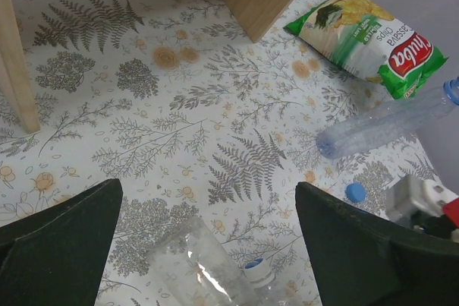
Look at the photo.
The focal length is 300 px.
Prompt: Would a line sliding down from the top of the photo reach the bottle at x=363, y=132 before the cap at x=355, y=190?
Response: yes

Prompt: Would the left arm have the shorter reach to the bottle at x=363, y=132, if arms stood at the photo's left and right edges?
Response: no

